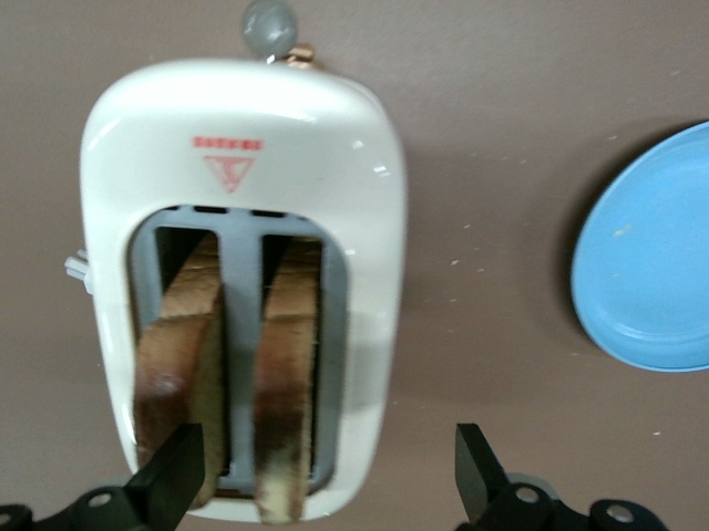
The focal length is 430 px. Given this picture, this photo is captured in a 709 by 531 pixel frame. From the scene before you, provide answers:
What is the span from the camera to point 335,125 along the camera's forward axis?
145mm

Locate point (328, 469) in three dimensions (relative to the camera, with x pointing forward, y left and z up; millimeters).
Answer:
(208, 14, -97)

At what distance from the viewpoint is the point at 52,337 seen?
363 mm

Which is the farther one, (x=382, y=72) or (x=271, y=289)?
(x=382, y=72)

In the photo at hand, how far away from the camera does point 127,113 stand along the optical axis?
0.466 feet

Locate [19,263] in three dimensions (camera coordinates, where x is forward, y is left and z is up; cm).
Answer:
(33.8, 26.9, 0.5)

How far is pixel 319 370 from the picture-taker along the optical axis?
186mm

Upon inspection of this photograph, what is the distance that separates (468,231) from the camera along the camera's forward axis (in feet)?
1.075

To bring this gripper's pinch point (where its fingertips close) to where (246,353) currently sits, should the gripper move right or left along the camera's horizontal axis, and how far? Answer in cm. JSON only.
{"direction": "left", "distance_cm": 3.7}

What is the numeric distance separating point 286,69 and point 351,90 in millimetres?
23

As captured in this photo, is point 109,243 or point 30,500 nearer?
point 109,243

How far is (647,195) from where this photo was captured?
0.306 m

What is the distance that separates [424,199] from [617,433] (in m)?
0.295

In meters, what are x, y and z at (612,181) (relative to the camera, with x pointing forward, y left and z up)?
(0.312, -0.186, 0.065)

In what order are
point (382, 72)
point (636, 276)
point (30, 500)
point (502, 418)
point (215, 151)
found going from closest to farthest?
point (215, 151)
point (382, 72)
point (636, 276)
point (502, 418)
point (30, 500)

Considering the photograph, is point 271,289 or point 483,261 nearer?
point 271,289

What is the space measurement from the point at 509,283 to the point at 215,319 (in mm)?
252

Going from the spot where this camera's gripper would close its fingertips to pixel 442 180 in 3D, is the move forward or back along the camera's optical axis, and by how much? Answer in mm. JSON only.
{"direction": "forward", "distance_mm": 149}

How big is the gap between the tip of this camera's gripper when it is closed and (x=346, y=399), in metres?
0.024

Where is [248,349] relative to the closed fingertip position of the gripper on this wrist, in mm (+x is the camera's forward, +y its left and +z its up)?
(17, 36, 29)

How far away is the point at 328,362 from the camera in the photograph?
182mm

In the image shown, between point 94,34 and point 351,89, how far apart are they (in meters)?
0.231

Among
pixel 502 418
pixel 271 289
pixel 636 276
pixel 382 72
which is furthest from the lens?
pixel 502 418

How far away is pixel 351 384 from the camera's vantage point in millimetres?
183

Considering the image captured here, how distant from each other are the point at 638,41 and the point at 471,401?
0.301m

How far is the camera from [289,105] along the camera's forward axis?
0.142 meters

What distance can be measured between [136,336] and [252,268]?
5.7cm
